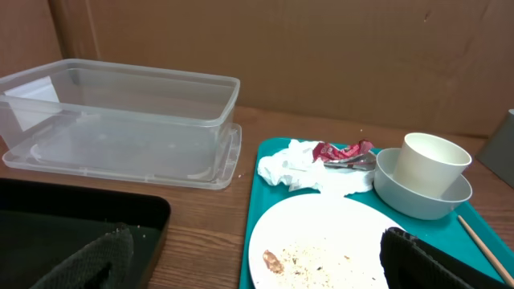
### If a laser pointer held at the red wrapper put its dot on the cup, in which direction across the image was it shining, left or right?
right

### If image x increased to the left instead, would the x of the cup minus the x of the red wrapper be positive or negative?
negative

